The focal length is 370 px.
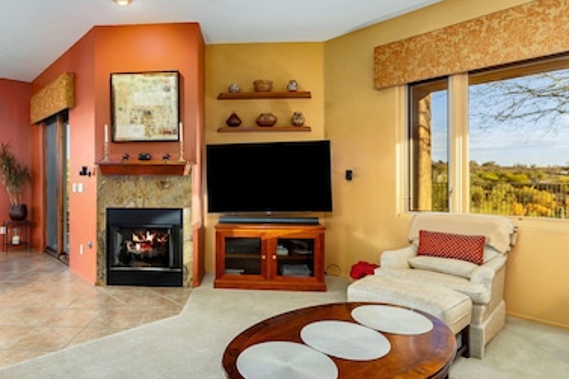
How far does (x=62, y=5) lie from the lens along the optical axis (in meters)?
3.16

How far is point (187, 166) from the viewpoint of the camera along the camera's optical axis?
3601mm

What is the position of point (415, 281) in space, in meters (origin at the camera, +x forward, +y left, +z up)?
(2.81, -0.88, -0.65)

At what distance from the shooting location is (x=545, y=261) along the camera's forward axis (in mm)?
3401

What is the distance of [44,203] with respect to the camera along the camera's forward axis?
5302 millimetres

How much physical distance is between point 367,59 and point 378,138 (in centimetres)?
88

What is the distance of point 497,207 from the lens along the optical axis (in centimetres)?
369

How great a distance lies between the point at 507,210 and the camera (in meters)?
3.65

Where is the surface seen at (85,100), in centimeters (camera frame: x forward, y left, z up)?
(390, 234, 105)

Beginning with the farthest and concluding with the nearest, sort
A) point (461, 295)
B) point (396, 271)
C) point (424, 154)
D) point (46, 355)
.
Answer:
point (424, 154) > point (396, 271) > point (461, 295) > point (46, 355)

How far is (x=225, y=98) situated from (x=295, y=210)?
1.54 meters

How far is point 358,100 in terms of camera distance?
4.30 m

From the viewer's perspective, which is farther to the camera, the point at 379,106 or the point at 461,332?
the point at 379,106

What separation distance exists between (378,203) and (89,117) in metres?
3.34

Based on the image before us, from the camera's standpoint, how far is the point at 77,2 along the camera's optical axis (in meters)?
3.13

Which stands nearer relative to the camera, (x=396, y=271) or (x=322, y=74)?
(x=396, y=271)

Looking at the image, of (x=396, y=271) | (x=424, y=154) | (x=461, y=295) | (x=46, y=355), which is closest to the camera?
(x=46, y=355)

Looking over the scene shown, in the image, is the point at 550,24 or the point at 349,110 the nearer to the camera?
the point at 550,24

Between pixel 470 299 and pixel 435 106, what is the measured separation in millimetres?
2054

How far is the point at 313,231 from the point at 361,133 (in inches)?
50.1

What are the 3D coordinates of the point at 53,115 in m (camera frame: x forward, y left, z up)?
(4.86, 3.44, 1.10)

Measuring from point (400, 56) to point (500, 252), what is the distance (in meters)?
2.03

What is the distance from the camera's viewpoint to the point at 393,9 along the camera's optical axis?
3.87 metres
